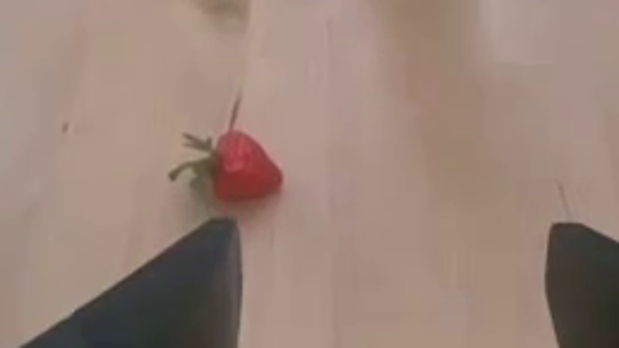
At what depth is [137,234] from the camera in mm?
366

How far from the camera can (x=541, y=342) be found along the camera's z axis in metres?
0.329

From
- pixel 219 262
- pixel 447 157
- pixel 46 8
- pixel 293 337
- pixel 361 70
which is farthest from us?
pixel 46 8

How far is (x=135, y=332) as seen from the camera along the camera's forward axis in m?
0.075

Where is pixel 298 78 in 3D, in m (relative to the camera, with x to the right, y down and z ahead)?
(-0.006, -0.053, 0.431)

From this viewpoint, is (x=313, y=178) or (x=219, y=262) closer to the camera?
(x=219, y=262)

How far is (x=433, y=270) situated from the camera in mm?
352

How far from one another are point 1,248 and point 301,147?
0.150m

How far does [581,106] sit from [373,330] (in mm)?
178

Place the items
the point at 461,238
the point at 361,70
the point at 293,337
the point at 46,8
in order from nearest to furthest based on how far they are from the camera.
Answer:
the point at 293,337, the point at 461,238, the point at 361,70, the point at 46,8

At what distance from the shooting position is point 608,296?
0.086 metres

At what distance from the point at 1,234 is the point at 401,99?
0.212 m

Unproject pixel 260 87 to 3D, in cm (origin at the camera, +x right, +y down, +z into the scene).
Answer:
(-2.7, -4.7, 42.6)

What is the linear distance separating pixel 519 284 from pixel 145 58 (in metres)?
0.239

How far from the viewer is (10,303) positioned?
34.3 cm

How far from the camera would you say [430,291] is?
345mm

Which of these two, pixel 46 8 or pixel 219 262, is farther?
pixel 46 8

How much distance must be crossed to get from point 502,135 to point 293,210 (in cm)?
11.7

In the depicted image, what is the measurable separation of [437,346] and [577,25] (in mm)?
231

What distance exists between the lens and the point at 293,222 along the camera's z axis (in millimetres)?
369

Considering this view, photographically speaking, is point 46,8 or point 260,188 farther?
point 46,8

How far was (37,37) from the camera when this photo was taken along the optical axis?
45.6 centimetres

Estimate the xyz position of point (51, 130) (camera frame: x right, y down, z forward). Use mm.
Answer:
(-134, -23, 408)
